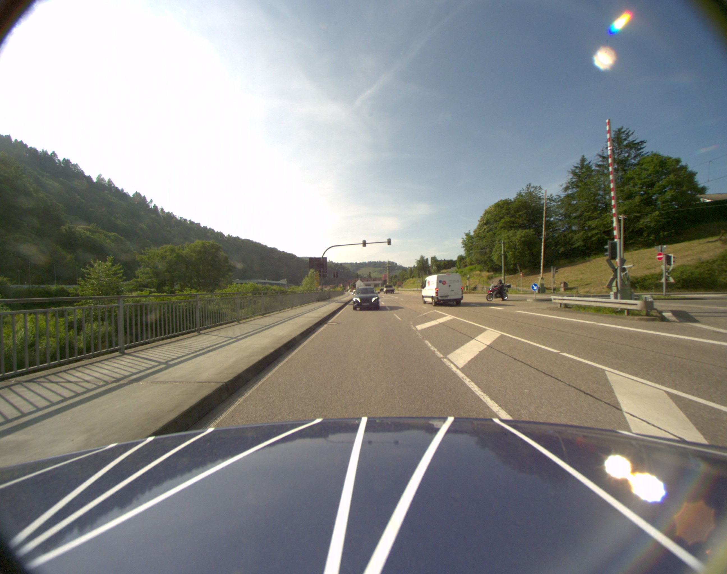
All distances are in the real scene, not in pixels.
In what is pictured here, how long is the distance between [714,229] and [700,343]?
53.5m

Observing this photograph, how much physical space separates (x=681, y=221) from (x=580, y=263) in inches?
588

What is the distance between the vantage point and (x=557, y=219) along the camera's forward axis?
48544 mm

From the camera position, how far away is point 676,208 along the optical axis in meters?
36.6

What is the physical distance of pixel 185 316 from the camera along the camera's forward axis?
723 cm

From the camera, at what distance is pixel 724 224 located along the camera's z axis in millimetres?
36690

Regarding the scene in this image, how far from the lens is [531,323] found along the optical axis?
31.3 feet

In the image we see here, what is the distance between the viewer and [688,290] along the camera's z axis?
2525 centimetres

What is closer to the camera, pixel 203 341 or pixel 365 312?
pixel 203 341

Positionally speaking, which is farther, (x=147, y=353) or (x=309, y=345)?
(x=309, y=345)

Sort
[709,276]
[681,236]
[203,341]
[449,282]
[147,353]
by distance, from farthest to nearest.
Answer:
[681,236] > [709,276] > [449,282] > [203,341] > [147,353]

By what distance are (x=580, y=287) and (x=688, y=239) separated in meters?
22.1

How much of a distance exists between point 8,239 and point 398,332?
126 metres

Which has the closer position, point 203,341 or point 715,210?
point 203,341

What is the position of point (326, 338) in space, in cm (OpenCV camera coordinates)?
(-130, 165, 872)

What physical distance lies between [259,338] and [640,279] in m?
38.6

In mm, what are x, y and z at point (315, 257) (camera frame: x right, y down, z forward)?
(-5948, -3844, 30885)

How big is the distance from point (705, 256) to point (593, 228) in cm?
1876

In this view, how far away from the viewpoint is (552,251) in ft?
170

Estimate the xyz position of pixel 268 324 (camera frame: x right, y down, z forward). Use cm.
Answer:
(-396, 143, 1049)

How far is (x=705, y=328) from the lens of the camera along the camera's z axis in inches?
297

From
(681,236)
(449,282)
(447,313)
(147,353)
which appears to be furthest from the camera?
(681,236)

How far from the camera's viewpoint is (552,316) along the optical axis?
1106cm
